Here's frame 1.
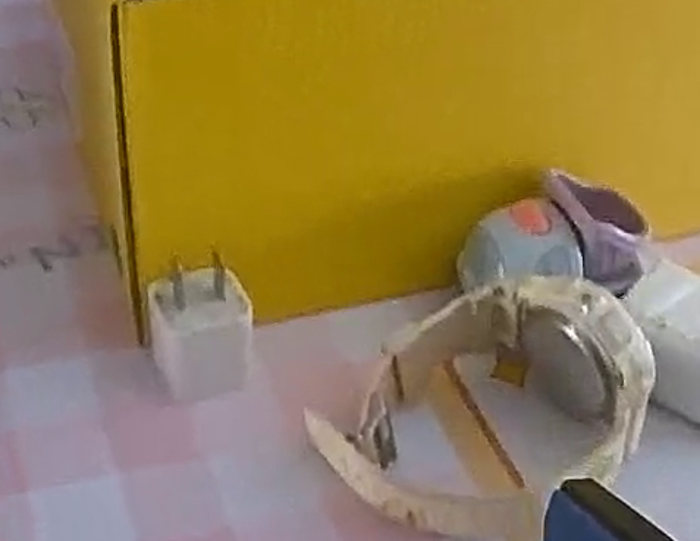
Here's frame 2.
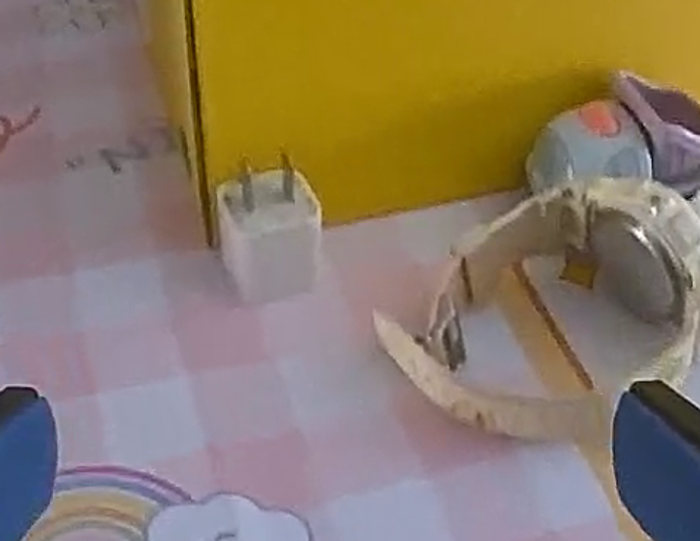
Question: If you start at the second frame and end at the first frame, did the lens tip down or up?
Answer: Up

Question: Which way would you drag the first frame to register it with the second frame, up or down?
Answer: Up

